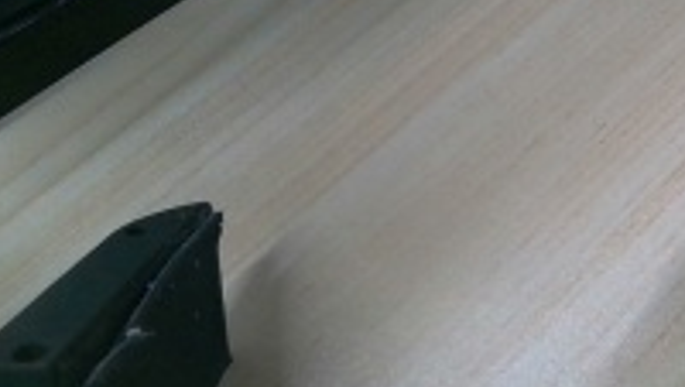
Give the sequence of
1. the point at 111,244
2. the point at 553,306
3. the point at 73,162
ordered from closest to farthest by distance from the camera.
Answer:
the point at 111,244
the point at 553,306
the point at 73,162

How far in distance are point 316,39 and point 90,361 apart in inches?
3.08

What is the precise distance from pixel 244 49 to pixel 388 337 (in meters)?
0.057

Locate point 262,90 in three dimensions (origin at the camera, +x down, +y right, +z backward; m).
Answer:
(-0.017, -0.013, -0.126)

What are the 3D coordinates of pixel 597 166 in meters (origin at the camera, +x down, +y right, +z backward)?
(-0.004, 0.040, -0.112)

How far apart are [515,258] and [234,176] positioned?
45mm

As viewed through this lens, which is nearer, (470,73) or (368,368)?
(368,368)

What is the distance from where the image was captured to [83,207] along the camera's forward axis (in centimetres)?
11.9

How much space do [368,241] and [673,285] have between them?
45mm

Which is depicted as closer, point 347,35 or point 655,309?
point 655,309

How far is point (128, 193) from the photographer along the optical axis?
0.119m

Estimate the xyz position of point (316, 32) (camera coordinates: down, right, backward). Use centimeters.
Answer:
(-2.8, -0.4, -13.1)

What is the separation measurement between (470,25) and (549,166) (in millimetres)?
31

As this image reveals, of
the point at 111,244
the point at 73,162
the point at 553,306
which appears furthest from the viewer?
the point at 73,162

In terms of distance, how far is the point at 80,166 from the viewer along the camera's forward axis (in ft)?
0.401

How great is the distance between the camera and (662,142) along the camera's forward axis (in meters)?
0.113

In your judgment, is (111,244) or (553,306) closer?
(111,244)

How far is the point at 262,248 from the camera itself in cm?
11.2

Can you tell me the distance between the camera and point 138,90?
128 millimetres

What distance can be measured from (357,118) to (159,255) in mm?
50

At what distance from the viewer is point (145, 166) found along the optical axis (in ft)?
0.397

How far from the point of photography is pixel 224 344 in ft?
0.333

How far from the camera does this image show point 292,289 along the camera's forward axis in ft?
0.355
